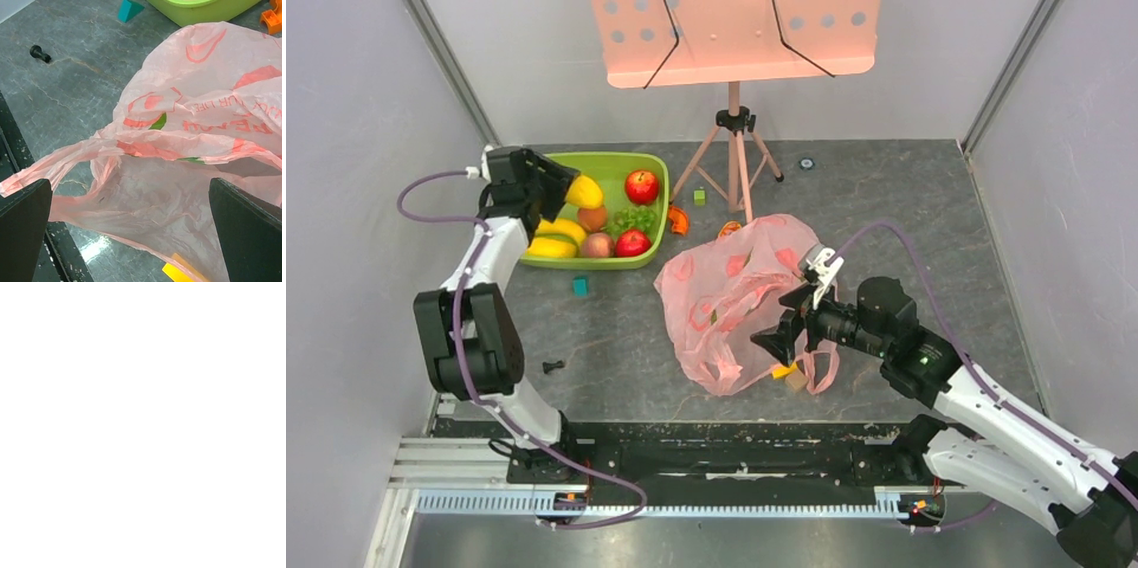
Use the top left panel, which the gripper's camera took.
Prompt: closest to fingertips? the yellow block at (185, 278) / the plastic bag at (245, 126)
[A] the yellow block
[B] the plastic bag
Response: B

